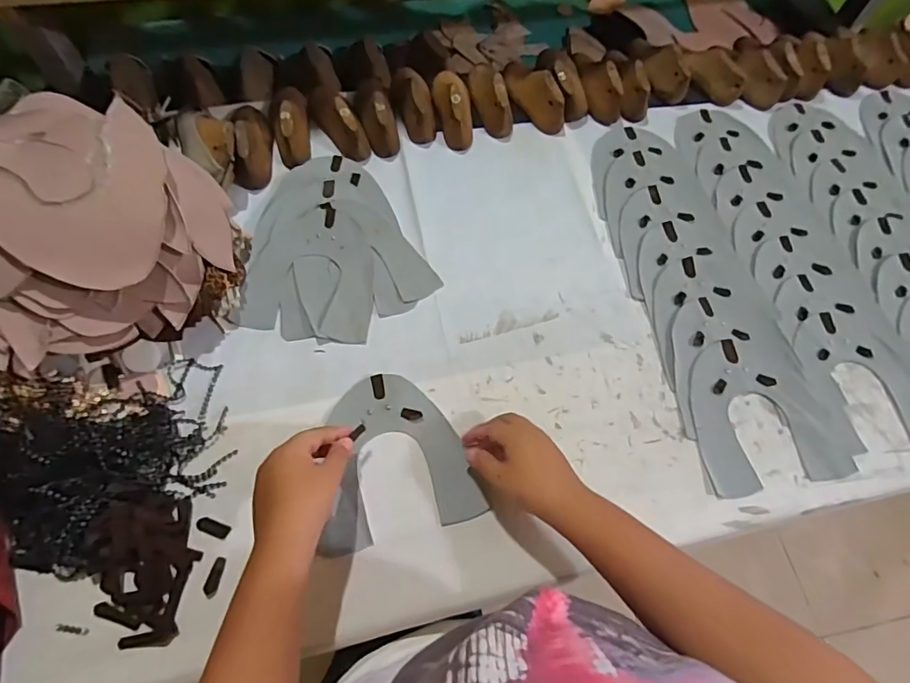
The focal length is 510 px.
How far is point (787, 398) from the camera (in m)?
0.54
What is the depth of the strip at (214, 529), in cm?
46.9
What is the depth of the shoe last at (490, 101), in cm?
72.2
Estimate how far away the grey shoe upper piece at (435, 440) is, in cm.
50.7
